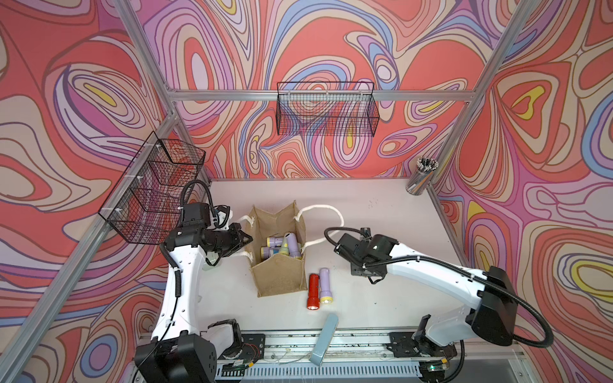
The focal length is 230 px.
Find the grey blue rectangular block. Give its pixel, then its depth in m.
(317, 357), 0.697 m
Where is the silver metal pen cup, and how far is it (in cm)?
(426, 166), 103.0 cm
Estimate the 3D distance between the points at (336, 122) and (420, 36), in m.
0.407
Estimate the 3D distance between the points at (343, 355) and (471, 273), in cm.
49.8
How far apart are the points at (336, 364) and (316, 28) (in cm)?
107.6
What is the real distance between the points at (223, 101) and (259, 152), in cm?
27.9
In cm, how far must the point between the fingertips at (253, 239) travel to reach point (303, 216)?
18.0
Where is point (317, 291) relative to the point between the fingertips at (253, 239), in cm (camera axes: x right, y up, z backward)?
21.1, -20.2, -8.8
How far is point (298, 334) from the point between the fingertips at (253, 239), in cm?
35.9
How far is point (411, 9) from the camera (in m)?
0.740
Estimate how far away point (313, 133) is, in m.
1.076
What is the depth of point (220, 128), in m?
1.035
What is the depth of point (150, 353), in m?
0.369
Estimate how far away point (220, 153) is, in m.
1.133
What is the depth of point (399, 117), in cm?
101.1
